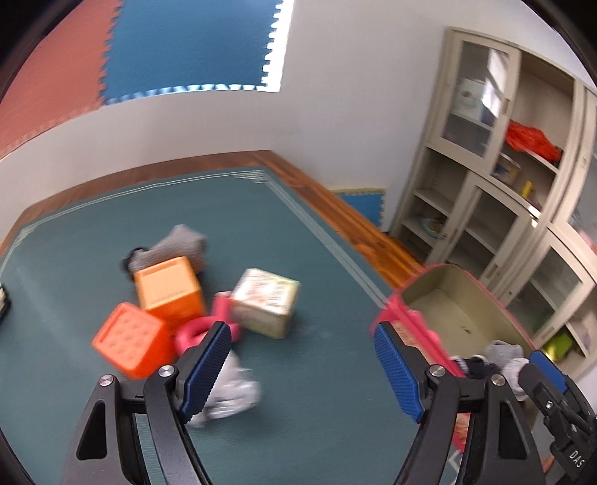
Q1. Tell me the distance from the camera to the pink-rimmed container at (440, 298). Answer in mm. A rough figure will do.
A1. Roughly 309 mm

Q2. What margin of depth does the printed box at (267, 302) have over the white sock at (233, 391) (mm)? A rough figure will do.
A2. Roughly 59 mm

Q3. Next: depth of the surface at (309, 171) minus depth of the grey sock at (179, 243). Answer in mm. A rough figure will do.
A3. Roughly 689 mm

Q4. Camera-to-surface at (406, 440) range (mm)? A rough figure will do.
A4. Roughly 152 mm

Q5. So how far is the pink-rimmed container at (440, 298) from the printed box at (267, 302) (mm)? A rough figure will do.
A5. Roughly 270 mm

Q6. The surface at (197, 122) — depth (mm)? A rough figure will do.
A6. Roughly 569 mm

